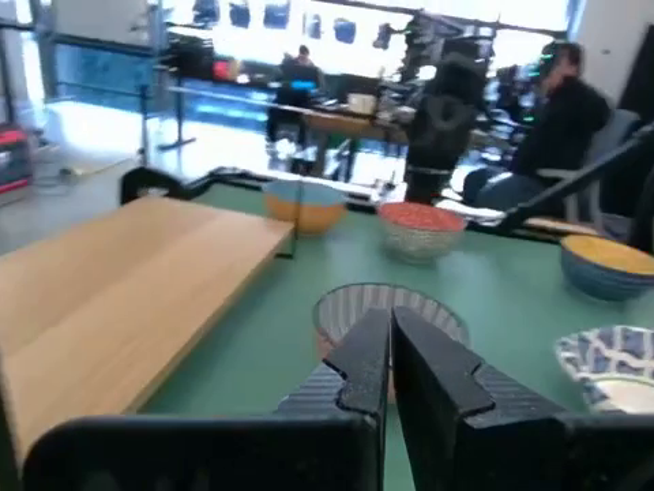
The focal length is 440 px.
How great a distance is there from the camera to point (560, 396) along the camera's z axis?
37.7 centimetres

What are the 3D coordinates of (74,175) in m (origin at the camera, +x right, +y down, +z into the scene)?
(-1.996, -0.555, 3.570)

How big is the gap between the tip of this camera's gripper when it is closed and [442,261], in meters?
0.535

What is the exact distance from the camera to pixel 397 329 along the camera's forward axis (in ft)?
0.296

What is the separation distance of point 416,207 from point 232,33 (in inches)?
148.77

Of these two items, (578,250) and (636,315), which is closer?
(636,315)

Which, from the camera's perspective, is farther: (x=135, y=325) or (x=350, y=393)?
(x=135, y=325)

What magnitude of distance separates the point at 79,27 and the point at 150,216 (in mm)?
4780

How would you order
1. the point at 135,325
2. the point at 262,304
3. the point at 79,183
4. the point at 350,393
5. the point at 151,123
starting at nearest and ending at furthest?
the point at 350,393, the point at 135,325, the point at 262,304, the point at 79,183, the point at 151,123

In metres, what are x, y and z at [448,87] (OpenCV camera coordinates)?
(0.163, -0.209, 0.581)

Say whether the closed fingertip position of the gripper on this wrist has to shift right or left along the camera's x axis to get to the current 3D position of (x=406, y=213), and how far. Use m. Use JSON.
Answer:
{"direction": "right", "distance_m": 0.108}

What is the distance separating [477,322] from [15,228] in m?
2.885

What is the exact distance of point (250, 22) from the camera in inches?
150.05

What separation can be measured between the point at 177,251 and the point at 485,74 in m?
0.432

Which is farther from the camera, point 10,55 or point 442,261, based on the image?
point 10,55

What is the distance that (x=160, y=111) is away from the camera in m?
4.273

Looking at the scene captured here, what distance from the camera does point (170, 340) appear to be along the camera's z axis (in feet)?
1.028

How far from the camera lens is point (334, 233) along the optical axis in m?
0.674

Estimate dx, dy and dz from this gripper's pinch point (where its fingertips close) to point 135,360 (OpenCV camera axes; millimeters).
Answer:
(-139, 54, 181)

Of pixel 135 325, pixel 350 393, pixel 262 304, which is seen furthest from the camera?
pixel 262 304

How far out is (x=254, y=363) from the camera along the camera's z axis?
0.374 metres

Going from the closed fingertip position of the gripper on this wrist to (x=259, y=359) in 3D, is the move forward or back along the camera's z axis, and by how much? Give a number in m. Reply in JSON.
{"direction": "forward", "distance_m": 0.269}

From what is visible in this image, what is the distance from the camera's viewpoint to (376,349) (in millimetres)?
79

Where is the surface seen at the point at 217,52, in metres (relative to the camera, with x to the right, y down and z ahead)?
(-0.965, -1.704, 3.950)

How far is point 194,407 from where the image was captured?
0.320 metres

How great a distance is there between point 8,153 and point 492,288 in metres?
3.658

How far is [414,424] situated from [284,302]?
39.7 centimetres
